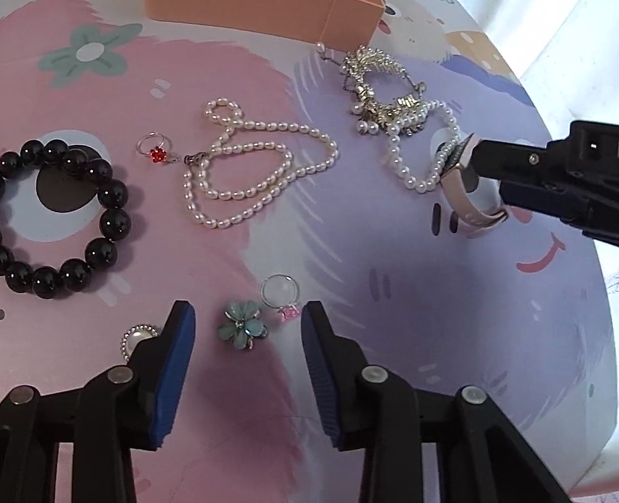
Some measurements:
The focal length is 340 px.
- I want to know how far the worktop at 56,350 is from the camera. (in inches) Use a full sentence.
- Measured from the camera, the worktop at 56,350 is 4.8 inches away.
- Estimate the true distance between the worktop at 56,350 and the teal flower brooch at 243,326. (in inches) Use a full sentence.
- The straight-line distance between the worktop at 56,350 and the teal flower brooch at 243,326 is 3.6 inches.
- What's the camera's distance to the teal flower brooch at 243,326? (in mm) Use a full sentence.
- Measured from the camera, the teal flower brooch at 243,326 is 151 millimeters away.
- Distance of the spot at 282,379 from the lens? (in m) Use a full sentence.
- In camera coordinates, the spot at 282,379 has a depth of 0.151 meters.
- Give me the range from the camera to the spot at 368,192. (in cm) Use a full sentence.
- Seen from the camera, the spot at 368,192 lies at a depth of 19.5 centimeters.
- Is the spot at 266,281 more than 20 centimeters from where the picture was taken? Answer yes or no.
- No.
